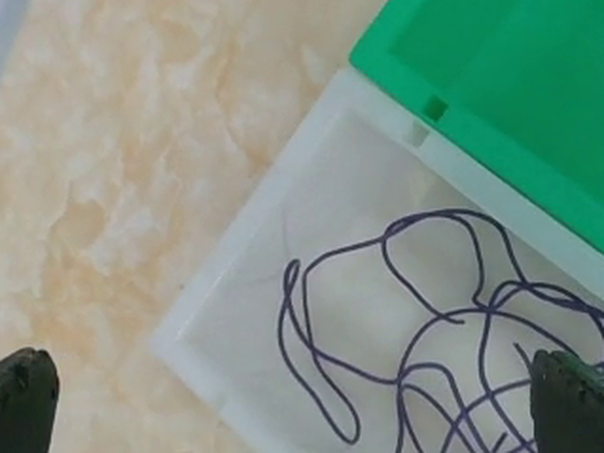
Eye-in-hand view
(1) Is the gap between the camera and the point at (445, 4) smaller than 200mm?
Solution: No.
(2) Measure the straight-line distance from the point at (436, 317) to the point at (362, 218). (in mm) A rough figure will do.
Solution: Approx. 50mm.
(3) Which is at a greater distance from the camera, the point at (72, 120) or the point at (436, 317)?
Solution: The point at (72, 120).
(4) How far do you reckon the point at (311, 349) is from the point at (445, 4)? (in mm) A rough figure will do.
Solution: Approx. 147mm.
